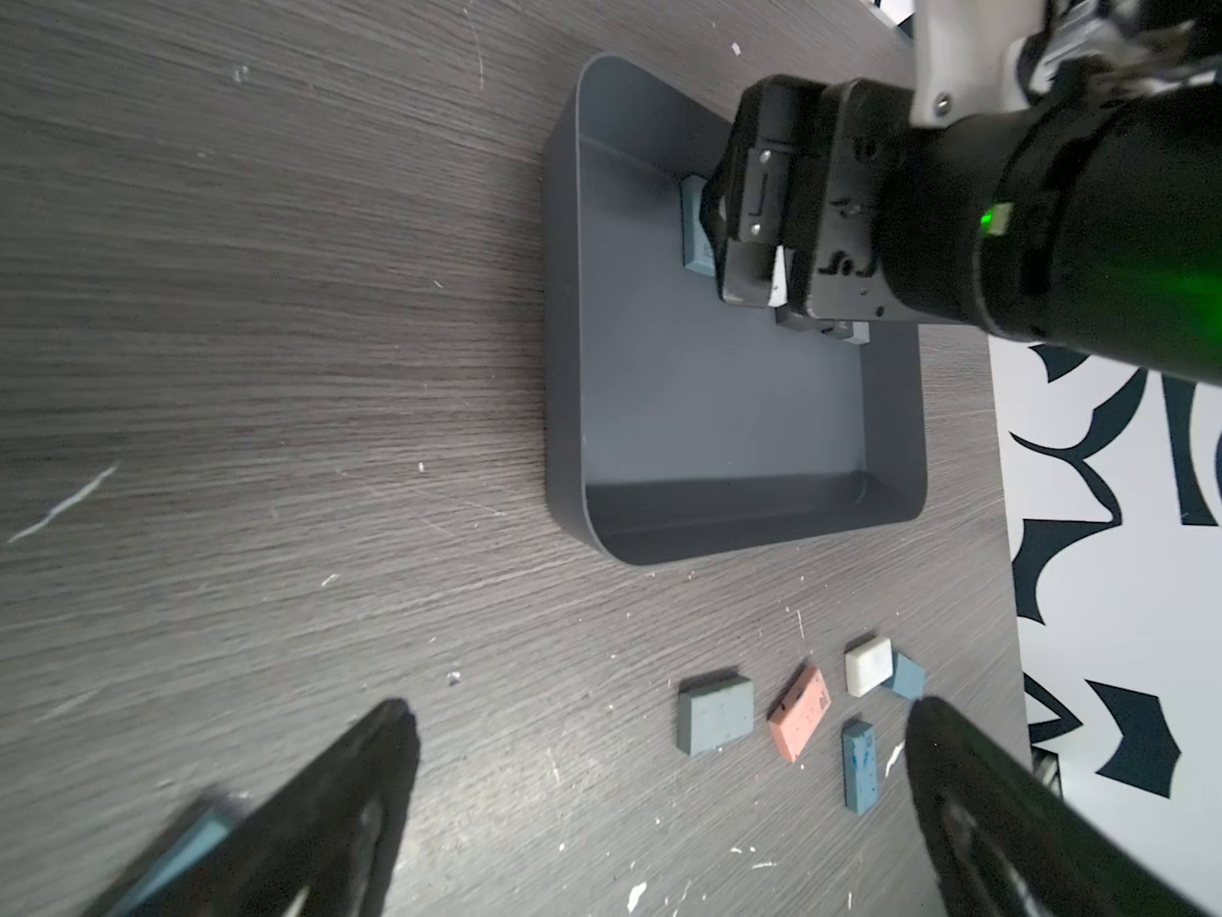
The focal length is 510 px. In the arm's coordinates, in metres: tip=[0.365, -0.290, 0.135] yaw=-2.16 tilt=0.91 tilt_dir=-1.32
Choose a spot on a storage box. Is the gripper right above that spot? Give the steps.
Storage box: at (716, 413)
Going straight down, the gripper lands at: (438, 635)
Gap right in the image ≈ 0.138 m
Gap up in the image ≈ 0.094 m
Image right, in the arm's axes = (cos(yaw), sin(yaw)) = (cos(-2.16), sin(-2.16)) = (-0.556, -0.831)
Image up, in the arm's axes = (-sin(yaw), cos(yaw)) = (0.831, -0.556)
Move = gap right × image right + gap up × image up = 0.138 × (-0.556, -0.831) + 0.094 × (0.831, -0.556) = (0.001, -0.167) m
Goal = tip + move = (0.365, -0.290) + (0.001, -0.167) = (0.366, -0.457) m
Distance to move = √(0.001² + (-0.167)²) = 0.167 m
Lined up (within 0.02 m)? 0.167 ≥ 0.02, so no
